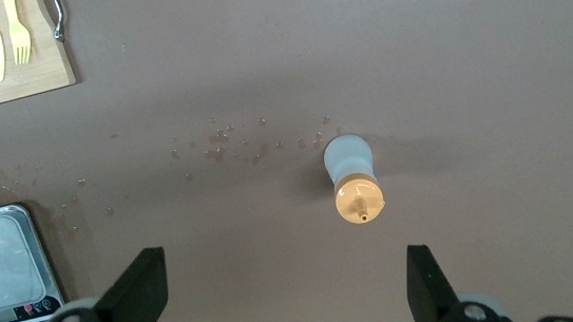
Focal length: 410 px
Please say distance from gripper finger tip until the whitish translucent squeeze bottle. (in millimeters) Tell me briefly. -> The whitish translucent squeeze bottle is located 357 millimetres from the end effector's fingertips.
